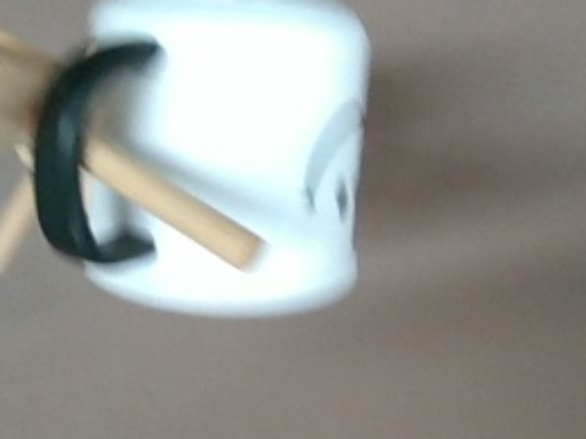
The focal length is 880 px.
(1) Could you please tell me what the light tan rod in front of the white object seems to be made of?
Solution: It seems to be made of wood.
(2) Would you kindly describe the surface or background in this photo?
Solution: It is a plain, brownish-grey surface with some soft shadows.
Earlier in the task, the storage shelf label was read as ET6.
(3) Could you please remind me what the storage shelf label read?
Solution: ET6
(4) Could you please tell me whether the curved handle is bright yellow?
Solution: No, it is black.
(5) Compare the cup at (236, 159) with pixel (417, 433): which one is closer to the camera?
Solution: Should be the cup at (236, 159).
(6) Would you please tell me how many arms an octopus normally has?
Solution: Eight arms
